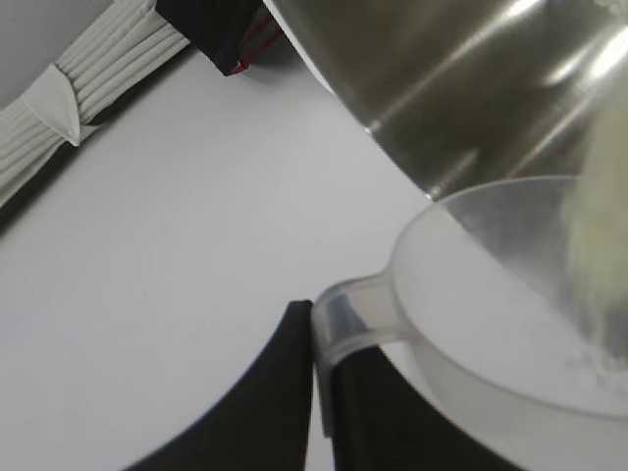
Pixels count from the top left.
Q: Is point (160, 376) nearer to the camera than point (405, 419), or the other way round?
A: point (405, 419)
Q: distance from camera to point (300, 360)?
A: 3.7 inches
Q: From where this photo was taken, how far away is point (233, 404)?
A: 3.1 inches
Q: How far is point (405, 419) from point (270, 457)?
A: 0.8 inches
